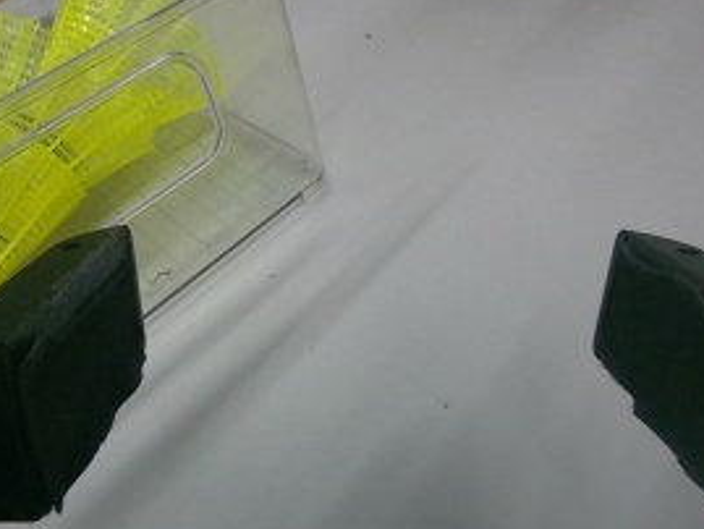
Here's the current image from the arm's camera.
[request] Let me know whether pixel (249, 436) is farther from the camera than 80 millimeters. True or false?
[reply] True
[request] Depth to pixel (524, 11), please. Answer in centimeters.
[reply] ~25 centimeters
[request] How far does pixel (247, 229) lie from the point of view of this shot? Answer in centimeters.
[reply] ~19 centimeters
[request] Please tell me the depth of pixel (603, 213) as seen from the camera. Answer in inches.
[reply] ~7 inches
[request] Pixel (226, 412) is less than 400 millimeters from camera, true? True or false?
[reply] True
